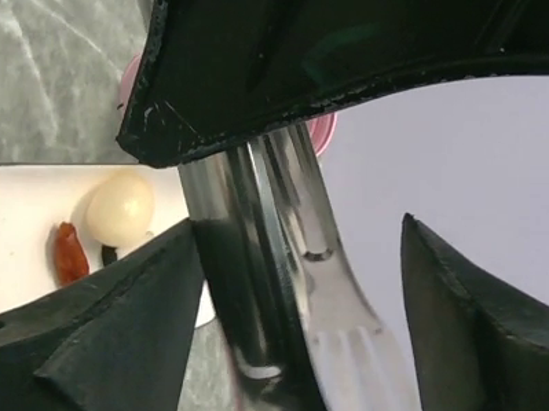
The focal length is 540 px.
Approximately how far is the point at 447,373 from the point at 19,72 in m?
0.397

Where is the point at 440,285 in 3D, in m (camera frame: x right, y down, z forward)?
(0.029, 0.014, 0.095)

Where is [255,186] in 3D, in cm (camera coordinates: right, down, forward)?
(-0.4, -0.5, 13.2)

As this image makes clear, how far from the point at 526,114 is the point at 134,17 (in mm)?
446

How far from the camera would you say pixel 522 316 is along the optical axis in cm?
7.8

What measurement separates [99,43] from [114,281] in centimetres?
39.9

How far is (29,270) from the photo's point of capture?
408 mm

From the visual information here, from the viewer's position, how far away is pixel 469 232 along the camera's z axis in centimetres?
63.1

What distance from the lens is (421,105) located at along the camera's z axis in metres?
0.685

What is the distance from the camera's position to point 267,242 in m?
0.135

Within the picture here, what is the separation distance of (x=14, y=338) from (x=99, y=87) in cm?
41.6

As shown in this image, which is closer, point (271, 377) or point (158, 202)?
point (271, 377)

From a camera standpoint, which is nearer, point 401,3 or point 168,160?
point 401,3

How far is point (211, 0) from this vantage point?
109 millimetres

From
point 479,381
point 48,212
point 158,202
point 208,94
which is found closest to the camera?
point 479,381

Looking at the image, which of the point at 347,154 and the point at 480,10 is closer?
the point at 480,10

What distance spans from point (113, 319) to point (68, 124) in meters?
0.382

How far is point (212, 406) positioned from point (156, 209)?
0.775 feet

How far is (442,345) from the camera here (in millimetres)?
94

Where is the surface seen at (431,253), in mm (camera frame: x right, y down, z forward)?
(32, 10, 110)

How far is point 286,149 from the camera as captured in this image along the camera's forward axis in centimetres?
13.4

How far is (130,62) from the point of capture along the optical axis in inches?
18.75

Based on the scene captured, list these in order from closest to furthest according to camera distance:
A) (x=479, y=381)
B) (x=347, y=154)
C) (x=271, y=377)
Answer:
(x=479, y=381), (x=271, y=377), (x=347, y=154)
